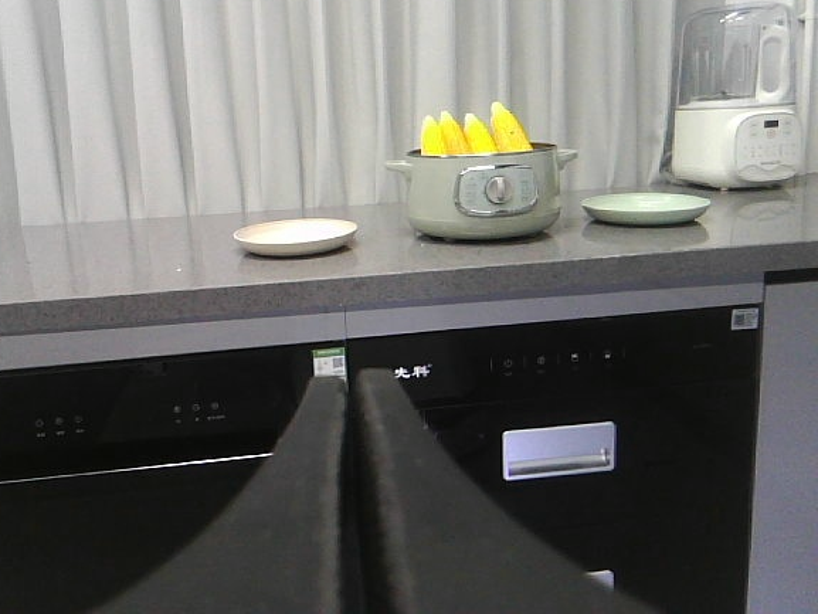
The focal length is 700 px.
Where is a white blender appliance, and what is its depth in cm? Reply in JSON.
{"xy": [740, 105], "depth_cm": 136.9}
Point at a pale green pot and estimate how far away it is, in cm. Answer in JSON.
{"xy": [484, 193], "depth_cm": 99.9}
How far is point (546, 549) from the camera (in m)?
0.069
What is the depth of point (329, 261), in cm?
99.3
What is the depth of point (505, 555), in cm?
6.7
